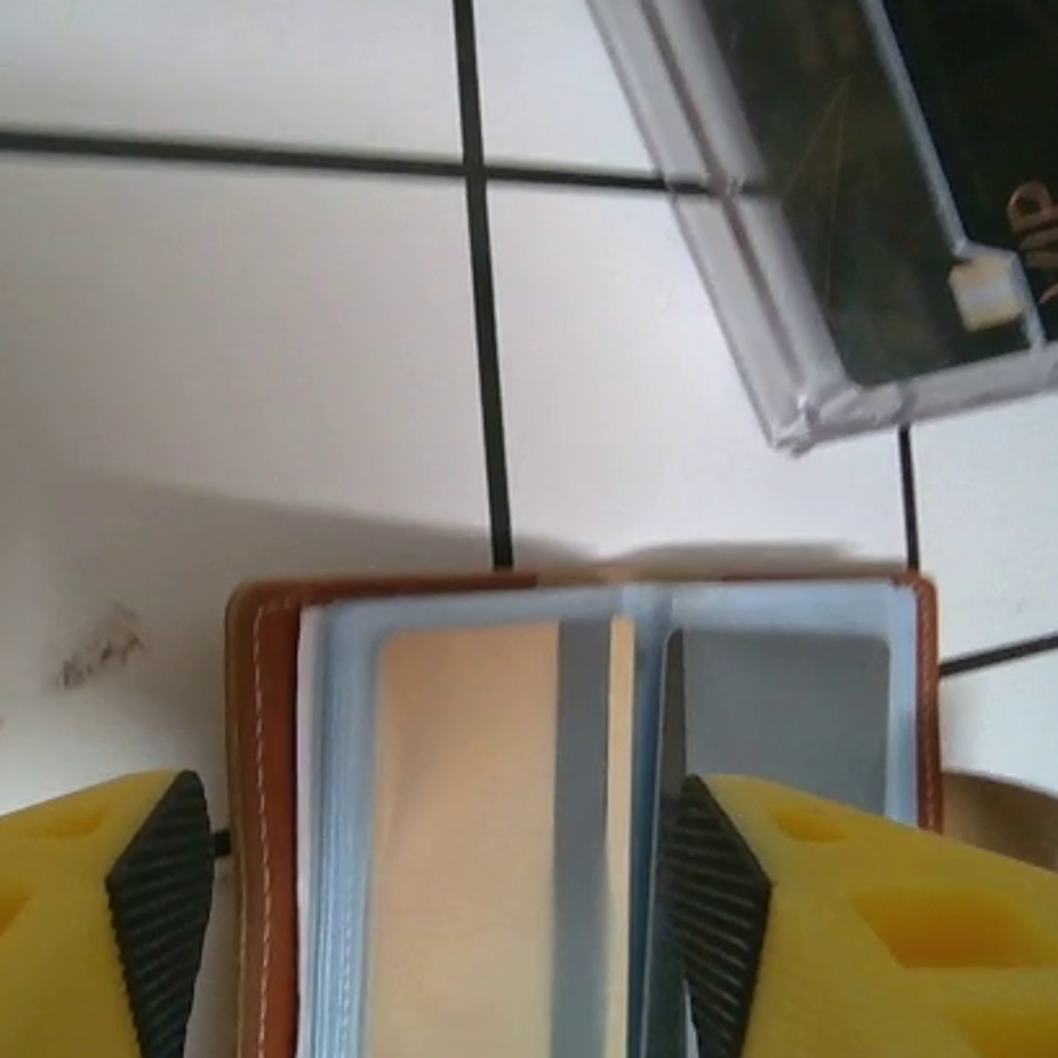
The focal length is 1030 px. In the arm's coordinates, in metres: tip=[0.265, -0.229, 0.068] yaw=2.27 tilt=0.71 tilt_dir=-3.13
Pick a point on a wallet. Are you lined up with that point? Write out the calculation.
Wallet: at (451, 741)
Where the gripper would land if lowered vertically: (266, 726)
Gap right in the image ≈ 0.027 m
Gap up in the image ≈ -0.005 m
Image right, in the arm's axes = (cos(yaw), sin(yaw)) = (cos(2.27), sin(2.27)) = (-0.644, 0.765)
Image up, in the arm's axes = (-sin(yaw), cos(yaw)) = (-0.765, -0.644)
Move = gap right × image right + gap up × image up = 0.027 × (-0.644, 0.765) + (-0.005) × (-0.765, -0.644) = (-0.014, 0.024) m
Goal = tip + move = (0.265, -0.229) + (-0.014, 0.024) = (0.251, -0.205) m
Length of the move = √((-0.014)² + 0.024²) = 0.028 m
Lined up (within 0.02 m)? 0.028 ≥ 0.02, so no
